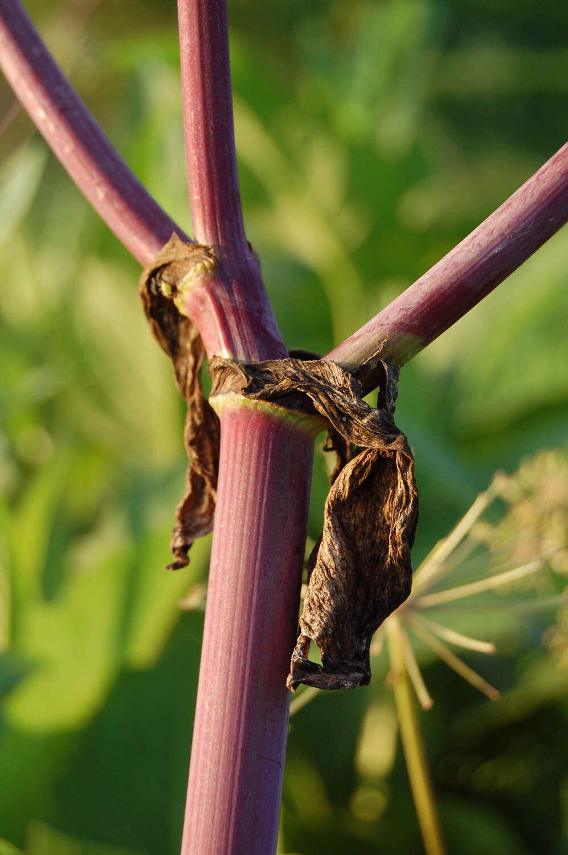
Q: Do you know how wide the thin pale stalk located at x=477, y=586 is?
A: 0.1 inches
Q: How long is the thin pale stalk located at x=477, y=586 please?
A: 1.4 inches
Q: How long is the papery dried leaf located at x=189, y=388 from one end to the other?
A: 2.5 inches
Q: When you look at this photo, can you tell me which of the two, the papery dried leaf located at x=189, y=388 or the thin pale stalk located at x=477, y=586, is positioned farther away from the camera that took it?
A: the thin pale stalk
